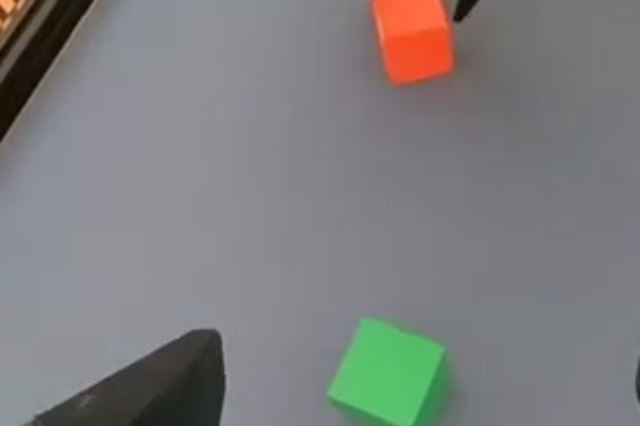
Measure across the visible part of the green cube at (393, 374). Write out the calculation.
Actual size ~ 3.2 cm
Edges: (371, 423), (414, 332)
Size in pixels = sqrt((414 - 371)**2 + (423 - 332)**2) = 101 px
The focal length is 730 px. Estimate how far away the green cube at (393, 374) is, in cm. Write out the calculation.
Depth = focal length * actual size / size in pixels = 730 * 3.2 / 101 = 23.1 cm
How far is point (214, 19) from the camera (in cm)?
37.3
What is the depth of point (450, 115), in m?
0.318
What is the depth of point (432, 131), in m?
0.316
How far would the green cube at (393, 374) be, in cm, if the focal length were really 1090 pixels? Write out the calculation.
Depth = focal length * actual size / size in pixels = 1090 * 3.2 / 101 = 34.5 cm
